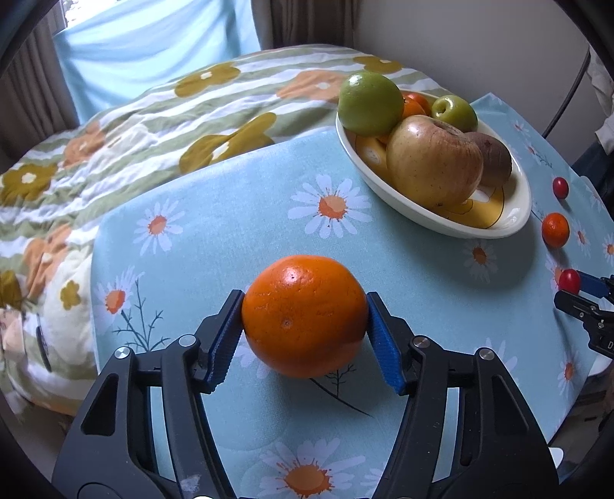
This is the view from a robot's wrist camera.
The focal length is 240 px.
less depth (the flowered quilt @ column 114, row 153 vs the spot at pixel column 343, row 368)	The spot at pixel column 343, row 368
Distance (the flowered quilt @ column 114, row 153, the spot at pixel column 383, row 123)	0.778 metres
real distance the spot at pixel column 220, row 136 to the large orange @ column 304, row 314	0.553 metres
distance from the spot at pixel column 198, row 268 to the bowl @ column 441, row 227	0.164 metres
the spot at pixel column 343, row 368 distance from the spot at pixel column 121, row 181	0.654 metres
